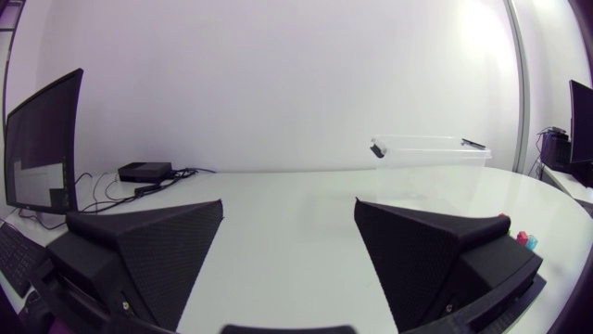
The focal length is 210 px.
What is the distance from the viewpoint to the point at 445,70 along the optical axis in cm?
69.6

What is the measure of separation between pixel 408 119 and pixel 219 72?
0.778 metres

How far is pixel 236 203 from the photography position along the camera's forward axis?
557mm

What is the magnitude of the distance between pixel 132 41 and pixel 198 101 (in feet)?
1.674

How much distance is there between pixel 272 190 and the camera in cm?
64.0

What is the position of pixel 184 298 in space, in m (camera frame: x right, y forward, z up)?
(-0.040, 0.060, -0.058)

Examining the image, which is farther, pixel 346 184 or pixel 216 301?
pixel 346 184

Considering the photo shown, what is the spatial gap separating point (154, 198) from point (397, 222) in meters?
0.699

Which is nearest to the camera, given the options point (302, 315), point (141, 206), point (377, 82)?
point (302, 315)

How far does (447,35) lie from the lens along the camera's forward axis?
0.651 m

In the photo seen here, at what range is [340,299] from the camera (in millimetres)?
238

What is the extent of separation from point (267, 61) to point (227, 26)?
0.225 m

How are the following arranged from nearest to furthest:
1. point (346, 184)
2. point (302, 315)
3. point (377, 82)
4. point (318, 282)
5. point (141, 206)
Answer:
point (302, 315) → point (318, 282) → point (141, 206) → point (346, 184) → point (377, 82)

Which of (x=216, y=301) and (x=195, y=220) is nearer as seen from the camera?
(x=195, y=220)

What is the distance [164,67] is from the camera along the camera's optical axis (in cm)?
73.3

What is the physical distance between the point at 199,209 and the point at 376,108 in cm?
79.7

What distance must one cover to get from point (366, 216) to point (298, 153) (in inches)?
28.08

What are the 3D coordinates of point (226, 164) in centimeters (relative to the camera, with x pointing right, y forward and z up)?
(-24.8, 82.5, -5.4)

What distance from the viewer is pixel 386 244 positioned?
0.234ft

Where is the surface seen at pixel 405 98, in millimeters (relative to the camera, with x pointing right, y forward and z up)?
(476, 738, 213)

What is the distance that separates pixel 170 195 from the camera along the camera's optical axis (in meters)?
0.595

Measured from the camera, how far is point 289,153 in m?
0.806

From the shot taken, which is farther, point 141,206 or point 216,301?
point 141,206
